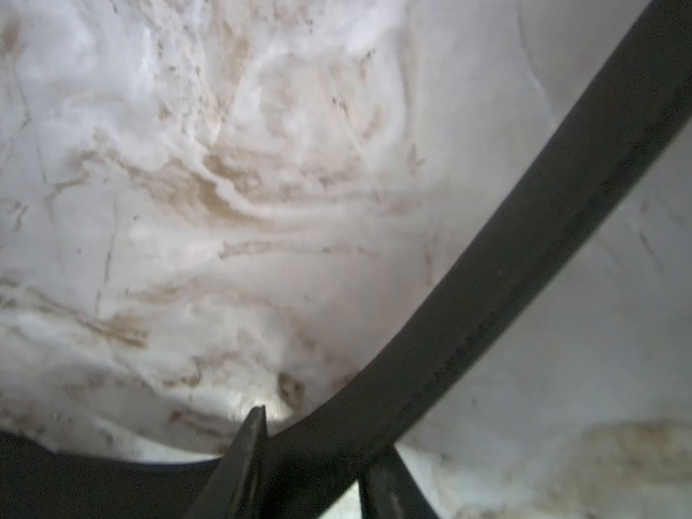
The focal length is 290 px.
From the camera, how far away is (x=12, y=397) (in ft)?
0.365

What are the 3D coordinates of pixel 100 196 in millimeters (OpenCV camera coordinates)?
(-99, -24, 105)

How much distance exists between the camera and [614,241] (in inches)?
3.94

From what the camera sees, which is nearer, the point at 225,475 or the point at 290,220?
the point at 225,475

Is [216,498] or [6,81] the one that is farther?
[6,81]

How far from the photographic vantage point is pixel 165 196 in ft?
0.342

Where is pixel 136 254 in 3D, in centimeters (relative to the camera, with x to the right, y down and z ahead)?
(-8.3, -0.2, 10.6)

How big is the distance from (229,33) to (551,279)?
135mm

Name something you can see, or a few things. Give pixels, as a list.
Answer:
- strap [533,225]

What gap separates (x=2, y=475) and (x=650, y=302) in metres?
0.255

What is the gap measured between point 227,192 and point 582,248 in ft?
0.392

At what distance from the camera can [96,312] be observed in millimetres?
108

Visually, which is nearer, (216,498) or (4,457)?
(216,498)

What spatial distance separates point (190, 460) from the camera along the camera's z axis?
11.0 centimetres

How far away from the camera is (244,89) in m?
0.101

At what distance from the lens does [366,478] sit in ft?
0.249

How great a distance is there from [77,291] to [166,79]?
88 mm

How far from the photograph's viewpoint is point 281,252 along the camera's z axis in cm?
10.4
